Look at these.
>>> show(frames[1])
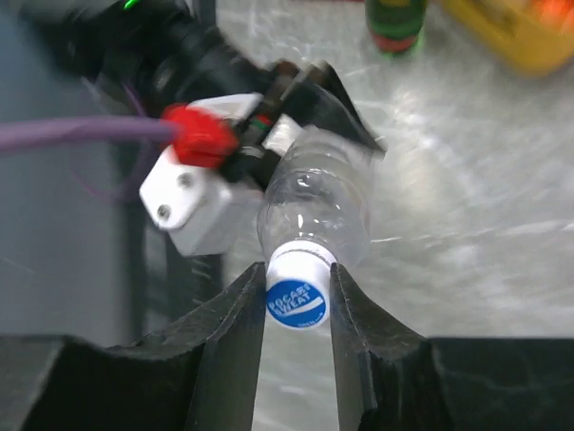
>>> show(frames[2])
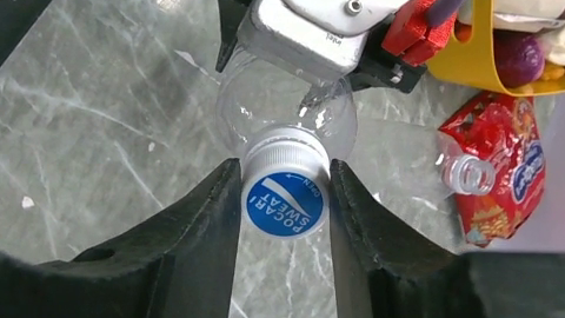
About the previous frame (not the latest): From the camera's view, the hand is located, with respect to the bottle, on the left.
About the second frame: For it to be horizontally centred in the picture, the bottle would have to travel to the left.
